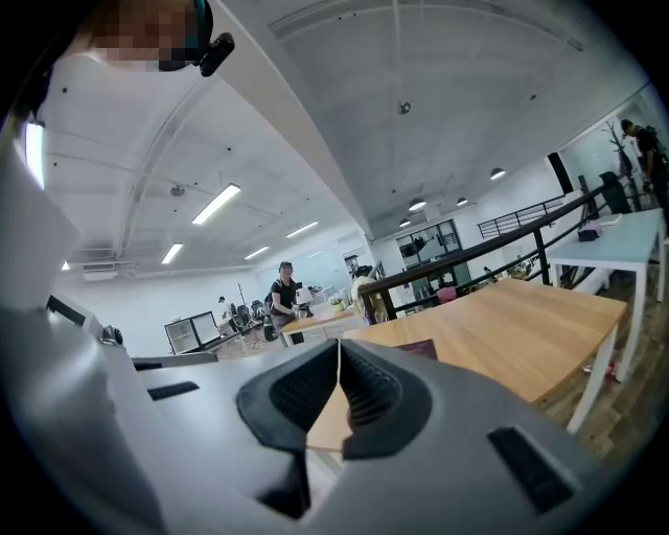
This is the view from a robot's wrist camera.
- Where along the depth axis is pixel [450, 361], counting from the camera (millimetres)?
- 425 millimetres.
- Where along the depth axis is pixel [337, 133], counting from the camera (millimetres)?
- 2438 millimetres.
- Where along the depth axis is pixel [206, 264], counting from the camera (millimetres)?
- 5046 millimetres.
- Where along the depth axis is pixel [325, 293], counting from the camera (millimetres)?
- 5154 millimetres.
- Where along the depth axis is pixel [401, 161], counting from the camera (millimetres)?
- 3715 millimetres.
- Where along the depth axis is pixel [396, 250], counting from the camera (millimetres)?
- 6883 millimetres.
